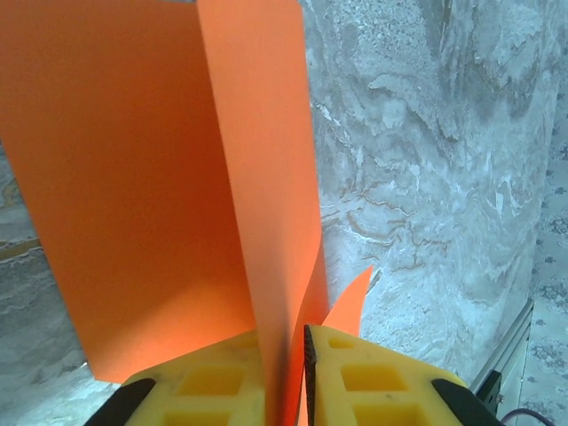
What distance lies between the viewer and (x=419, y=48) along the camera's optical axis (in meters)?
0.19

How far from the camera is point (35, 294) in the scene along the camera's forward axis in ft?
0.27

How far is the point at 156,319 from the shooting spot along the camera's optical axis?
98 millimetres

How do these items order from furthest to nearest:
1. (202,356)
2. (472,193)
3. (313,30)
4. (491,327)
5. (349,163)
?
(491,327), (472,193), (349,163), (313,30), (202,356)

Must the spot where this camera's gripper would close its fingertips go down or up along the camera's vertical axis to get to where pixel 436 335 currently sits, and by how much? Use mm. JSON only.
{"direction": "down", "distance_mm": 63}

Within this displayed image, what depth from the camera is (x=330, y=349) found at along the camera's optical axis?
0.243 ft

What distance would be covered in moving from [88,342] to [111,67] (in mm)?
68

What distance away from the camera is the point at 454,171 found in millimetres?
253

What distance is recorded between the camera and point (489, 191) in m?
0.32

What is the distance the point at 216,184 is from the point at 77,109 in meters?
0.04

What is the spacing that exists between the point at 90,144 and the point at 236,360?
0.06 metres

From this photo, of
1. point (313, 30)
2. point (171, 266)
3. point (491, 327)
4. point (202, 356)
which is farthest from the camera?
point (491, 327)

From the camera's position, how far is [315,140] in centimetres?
14.2

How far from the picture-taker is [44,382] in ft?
0.28

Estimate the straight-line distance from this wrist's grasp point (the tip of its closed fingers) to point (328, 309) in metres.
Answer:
0.07

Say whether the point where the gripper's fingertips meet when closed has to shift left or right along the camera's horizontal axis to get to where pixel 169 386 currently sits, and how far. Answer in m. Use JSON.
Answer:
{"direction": "left", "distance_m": 0.022}

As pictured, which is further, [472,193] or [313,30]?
[472,193]

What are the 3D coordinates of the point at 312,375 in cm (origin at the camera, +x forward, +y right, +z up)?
(6.6, 0.5, -3.1)

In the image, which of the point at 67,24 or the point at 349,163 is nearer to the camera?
the point at 67,24

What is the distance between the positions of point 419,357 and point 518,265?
11.70 inches

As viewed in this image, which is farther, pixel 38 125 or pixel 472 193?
pixel 472 193

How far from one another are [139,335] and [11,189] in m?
0.05

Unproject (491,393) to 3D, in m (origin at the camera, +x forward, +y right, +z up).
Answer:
(0.426, 0.251, -0.223)

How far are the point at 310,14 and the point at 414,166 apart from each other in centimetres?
11.2

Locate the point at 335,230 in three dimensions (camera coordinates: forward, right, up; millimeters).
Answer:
(161, 22, -8)

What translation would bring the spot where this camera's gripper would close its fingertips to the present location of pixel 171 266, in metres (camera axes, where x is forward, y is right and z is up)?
(0.003, -0.033, 0.020)

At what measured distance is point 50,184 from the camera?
3.07 inches
